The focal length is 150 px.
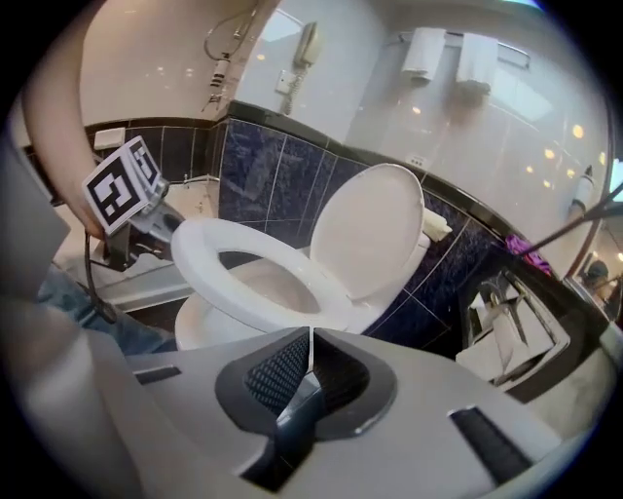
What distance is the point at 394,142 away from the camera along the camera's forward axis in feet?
1.639

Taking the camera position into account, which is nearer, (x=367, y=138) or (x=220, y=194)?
(x=220, y=194)

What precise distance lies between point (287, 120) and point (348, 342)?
0.700 metres

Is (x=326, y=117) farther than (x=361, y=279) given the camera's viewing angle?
Yes

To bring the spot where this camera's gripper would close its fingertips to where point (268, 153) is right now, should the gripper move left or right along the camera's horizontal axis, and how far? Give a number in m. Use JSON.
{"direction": "left", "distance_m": 0.170}

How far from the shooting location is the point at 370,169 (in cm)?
43.6

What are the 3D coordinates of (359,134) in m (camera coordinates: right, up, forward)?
(0.238, 0.602, 0.604)

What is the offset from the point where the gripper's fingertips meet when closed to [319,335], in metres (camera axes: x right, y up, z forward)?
(0.012, -0.002, -0.014)

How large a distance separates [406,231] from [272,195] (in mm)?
568

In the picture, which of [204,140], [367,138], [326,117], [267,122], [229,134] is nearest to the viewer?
[229,134]

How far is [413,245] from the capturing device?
358 mm

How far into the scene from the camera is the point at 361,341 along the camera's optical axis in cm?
8.1

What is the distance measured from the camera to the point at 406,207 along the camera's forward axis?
0.375 m

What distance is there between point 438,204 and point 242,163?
758 millimetres

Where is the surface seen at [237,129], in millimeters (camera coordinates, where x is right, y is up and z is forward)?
(-259, 430, 381)

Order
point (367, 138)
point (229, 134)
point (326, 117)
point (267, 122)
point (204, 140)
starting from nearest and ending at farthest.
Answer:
point (229, 134) → point (267, 122) → point (326, 117) → point (367, 138) → point (204, 140)

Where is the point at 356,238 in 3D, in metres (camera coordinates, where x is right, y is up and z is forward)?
(0.148, 0.054, 0.478)

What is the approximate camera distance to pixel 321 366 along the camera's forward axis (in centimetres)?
9.1

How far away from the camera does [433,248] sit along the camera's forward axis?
18.99 inches

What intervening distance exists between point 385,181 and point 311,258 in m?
0.382

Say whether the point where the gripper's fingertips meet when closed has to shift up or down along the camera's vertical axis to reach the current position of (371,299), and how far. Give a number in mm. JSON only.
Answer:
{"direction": "down", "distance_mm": 103}

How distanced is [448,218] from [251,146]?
2.560ft

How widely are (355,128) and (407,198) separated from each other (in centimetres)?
54.5

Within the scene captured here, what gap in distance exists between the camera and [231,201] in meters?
0.540

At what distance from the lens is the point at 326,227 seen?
55.1cm

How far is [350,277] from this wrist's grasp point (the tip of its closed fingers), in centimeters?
39.9

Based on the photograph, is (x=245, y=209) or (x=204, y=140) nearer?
(x=245, y=209)
